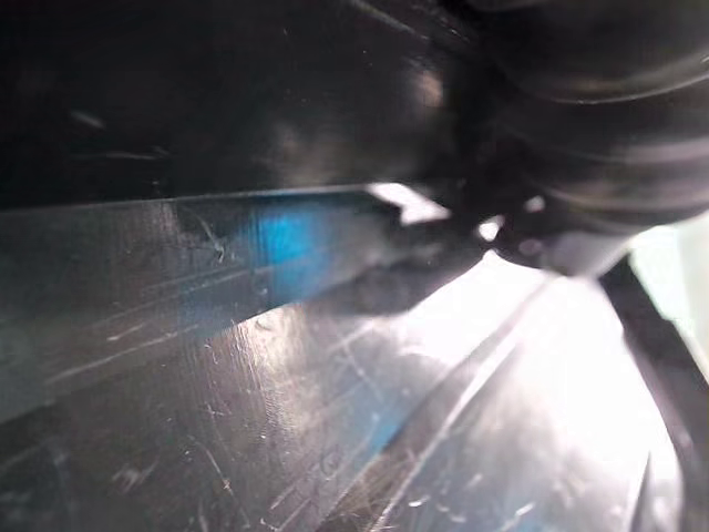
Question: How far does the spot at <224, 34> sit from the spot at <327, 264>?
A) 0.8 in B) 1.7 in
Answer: B

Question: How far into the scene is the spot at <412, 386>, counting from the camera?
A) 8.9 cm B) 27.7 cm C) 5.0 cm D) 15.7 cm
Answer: A

